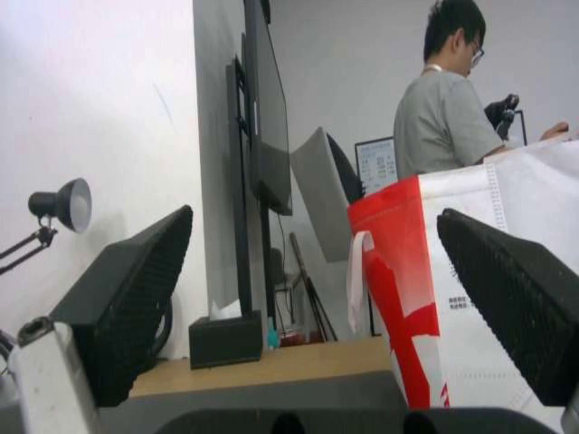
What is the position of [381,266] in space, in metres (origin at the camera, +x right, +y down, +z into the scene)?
(0.130, 0.054, 0.431)

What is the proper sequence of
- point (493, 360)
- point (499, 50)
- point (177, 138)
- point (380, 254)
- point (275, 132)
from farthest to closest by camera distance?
point (499, 50), point (275, 132), point (177, 138), point (380, 254), point (493, 360)

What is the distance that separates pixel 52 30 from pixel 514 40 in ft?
12.412

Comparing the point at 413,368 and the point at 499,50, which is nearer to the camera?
the point at 413,368

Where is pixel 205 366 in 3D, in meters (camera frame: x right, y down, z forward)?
(-0.258, 0.329, 0.853)

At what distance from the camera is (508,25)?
299.1 centimetres

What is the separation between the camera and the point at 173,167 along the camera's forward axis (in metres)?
1.002

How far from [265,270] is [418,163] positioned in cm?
83.5

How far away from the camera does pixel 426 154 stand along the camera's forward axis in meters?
1.135

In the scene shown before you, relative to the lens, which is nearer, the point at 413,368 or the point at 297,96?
the point at 413,368

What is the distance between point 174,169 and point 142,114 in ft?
0.630

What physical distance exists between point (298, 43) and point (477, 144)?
2698 mm

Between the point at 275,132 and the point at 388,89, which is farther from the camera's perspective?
the point at 388,89

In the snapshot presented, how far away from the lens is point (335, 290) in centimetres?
310.2

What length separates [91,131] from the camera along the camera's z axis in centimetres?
102.7

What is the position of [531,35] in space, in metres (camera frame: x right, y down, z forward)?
(2.419, -1.396, 2.953)

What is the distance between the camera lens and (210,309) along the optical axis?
99.8 centimetres

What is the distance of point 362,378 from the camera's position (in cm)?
64.7

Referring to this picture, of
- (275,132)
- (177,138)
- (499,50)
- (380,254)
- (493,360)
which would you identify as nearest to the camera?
(493,360)

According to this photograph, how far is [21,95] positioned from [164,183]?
1.995ft

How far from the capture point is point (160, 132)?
1010 millimetres

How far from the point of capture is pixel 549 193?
1.177 feet

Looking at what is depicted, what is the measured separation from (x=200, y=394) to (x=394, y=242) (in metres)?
0.517
